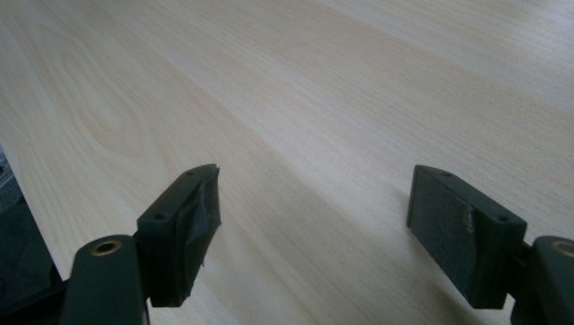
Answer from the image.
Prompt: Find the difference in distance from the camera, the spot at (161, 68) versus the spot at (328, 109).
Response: ~1.5 in.

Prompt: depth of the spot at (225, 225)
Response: ~5.0 in.

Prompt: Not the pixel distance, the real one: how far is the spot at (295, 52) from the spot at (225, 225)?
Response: ~3.8 in.

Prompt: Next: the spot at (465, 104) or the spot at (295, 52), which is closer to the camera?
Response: The spot at (465, 104).

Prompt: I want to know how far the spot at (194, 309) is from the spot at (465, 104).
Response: ~5.5 in.

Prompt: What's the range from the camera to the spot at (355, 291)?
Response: ~4.2 in.

